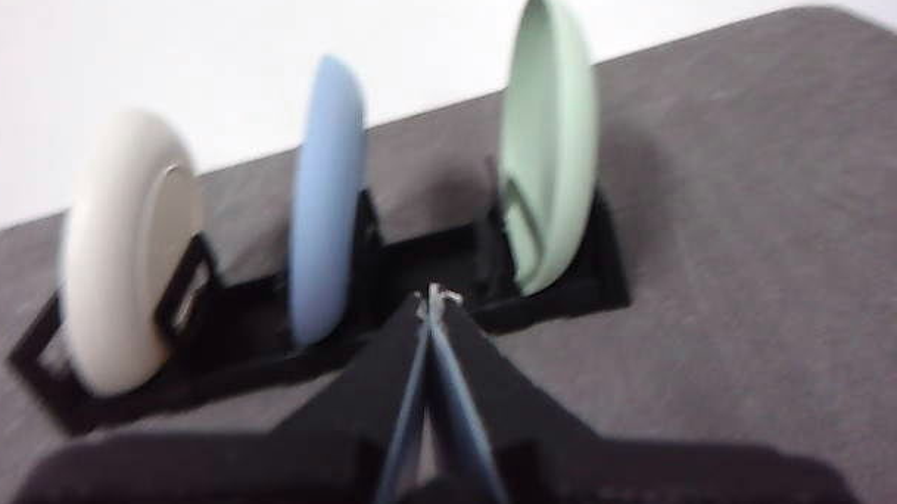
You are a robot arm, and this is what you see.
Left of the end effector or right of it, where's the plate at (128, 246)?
left

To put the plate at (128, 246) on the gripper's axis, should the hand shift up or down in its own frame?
down

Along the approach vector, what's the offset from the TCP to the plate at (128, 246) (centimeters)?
23.7

